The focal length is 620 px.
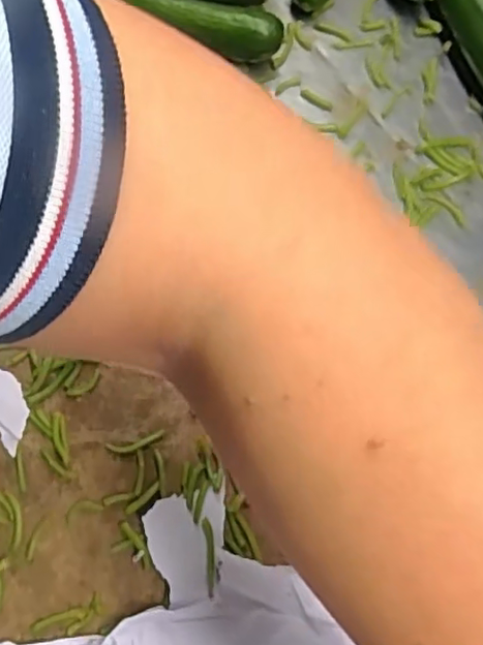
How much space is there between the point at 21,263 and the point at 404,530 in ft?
0.325

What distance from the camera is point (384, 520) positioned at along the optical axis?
145 millimetres

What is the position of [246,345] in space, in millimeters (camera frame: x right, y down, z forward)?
(0, 5, 133)

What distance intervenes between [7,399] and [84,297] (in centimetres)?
23.1

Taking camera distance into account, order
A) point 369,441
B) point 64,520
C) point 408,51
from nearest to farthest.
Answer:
1. point 369,441
2. point 64,520
3. point 408,51

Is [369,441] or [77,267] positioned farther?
[369,441]

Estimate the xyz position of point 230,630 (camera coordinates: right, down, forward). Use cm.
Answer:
(-0.9, 15.6, 32.7)

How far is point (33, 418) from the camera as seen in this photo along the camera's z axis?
33.1cm

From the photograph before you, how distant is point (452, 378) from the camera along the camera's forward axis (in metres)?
0.141

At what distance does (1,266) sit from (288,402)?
0.067 metres

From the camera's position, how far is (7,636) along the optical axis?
1.012ft

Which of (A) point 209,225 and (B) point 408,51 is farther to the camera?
(B) point 408,51

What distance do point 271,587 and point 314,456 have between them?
222 millimetres

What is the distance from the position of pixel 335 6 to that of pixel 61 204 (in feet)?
1.226

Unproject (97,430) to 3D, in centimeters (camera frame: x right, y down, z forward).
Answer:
(-8.2, 6.0, 34.1)

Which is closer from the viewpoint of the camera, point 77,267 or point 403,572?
point 77,267

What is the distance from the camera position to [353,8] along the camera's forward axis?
0.422 m

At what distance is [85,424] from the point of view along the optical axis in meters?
0.340

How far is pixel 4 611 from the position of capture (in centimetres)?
31.2

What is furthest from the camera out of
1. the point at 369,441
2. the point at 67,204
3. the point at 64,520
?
the point at 64,520

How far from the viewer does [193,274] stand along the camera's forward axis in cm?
12.6

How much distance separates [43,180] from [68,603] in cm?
27.8

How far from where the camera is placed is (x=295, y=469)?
147 millimetres
